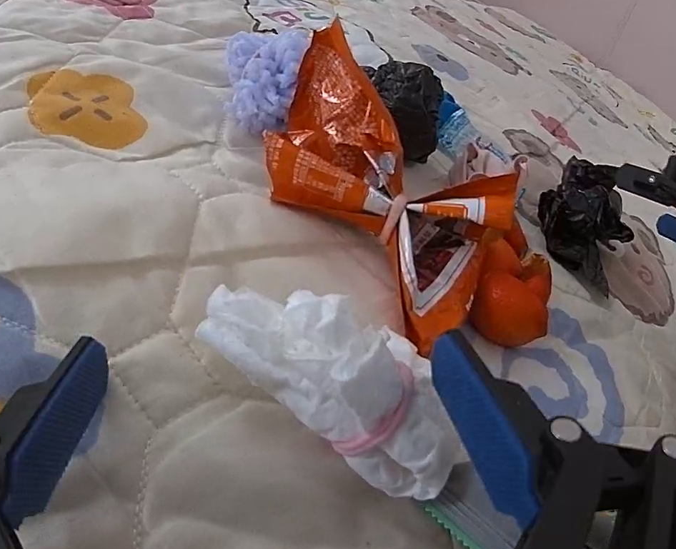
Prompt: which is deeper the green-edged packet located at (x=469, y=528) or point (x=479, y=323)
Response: point (x=479, y=323)

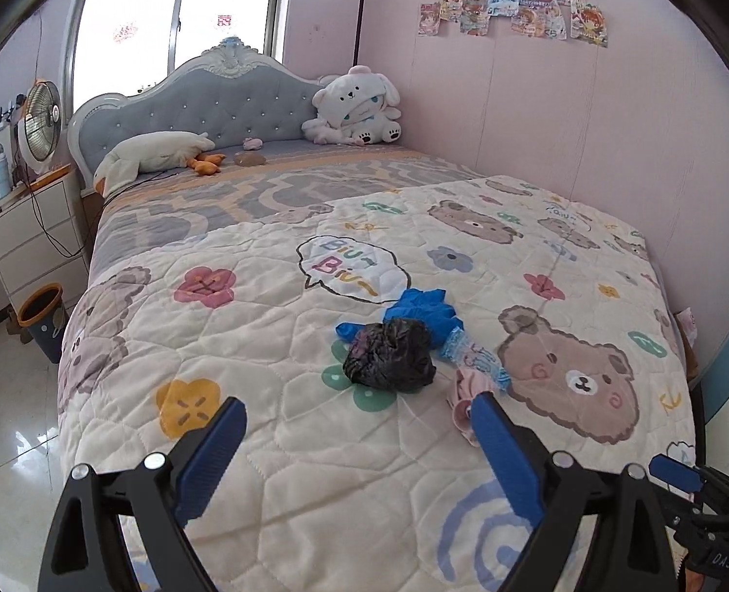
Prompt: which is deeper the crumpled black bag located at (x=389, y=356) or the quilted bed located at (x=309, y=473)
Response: crumpled black bag

